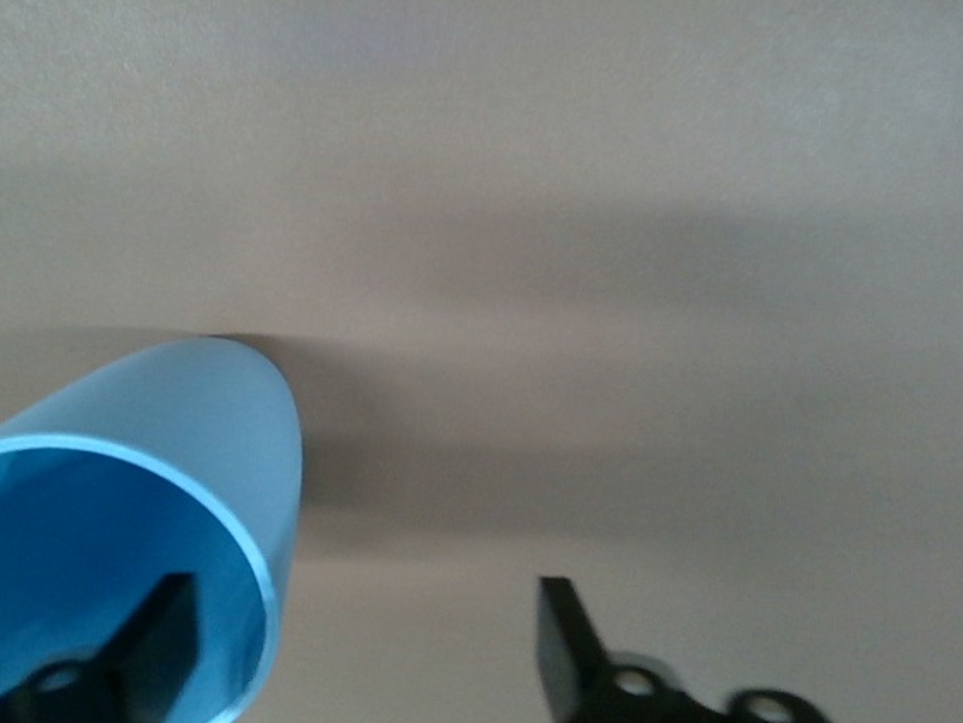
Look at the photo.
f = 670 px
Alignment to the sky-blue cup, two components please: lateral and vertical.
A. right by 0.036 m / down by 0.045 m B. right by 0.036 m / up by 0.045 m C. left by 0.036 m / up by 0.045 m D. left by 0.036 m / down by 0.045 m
C

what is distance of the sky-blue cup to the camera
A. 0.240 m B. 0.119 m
B

